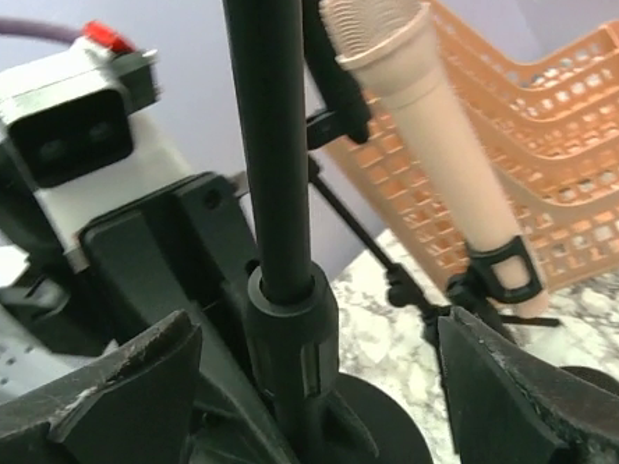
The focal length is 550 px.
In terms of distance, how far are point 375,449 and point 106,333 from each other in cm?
19.8

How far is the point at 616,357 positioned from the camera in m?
0.450

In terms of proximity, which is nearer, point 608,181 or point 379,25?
point 379,25

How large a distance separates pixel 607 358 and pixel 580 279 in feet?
0.324

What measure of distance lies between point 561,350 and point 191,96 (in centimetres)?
55.7

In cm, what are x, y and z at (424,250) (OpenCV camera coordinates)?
(11.6, 1.8, 54.4)

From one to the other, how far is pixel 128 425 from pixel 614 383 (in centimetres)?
43.8

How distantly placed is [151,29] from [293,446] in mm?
663

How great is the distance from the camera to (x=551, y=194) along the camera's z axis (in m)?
0.568

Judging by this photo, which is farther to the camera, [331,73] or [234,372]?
[331,73]

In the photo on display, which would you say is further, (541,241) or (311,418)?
(541,241)

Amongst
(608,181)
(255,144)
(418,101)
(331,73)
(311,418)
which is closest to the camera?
(255,144)

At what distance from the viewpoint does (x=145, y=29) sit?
28.21 inches

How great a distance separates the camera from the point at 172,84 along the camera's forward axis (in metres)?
0.744

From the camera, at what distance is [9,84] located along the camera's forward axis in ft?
0.623

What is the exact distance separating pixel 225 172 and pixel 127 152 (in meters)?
0.576

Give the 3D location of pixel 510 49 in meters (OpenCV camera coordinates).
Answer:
(0.339, -0.307, 0.906)

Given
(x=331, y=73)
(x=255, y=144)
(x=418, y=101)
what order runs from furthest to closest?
1. (x=331, y=73)
2. (x=418, y=101)
3. (x=255, y=144)

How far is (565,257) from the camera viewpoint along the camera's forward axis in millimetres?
518

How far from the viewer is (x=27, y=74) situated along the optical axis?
7.59 inches

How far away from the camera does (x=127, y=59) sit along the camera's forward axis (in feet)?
0.689

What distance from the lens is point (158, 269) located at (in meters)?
0.204

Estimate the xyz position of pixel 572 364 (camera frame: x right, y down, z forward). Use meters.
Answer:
(0.237, 0.119, 0.474)
